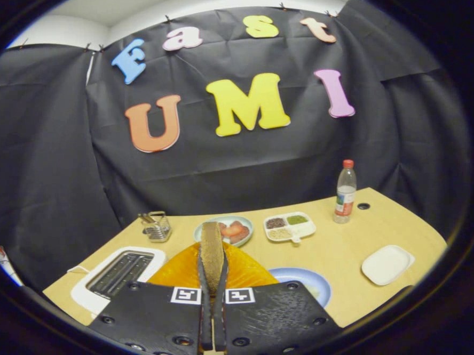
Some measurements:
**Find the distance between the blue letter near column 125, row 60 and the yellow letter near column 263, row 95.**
A string stretched from the blue letter near column 125, row 60 to the yellow letter near column 263, row 95 would measure 89.8 cm.

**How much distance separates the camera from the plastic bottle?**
The distance from the camera to the plastic bottle is 40.1 cm.

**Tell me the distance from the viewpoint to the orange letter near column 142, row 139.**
The camera is separated from the orange letter near column 142, row 139 by 84.2 cm.

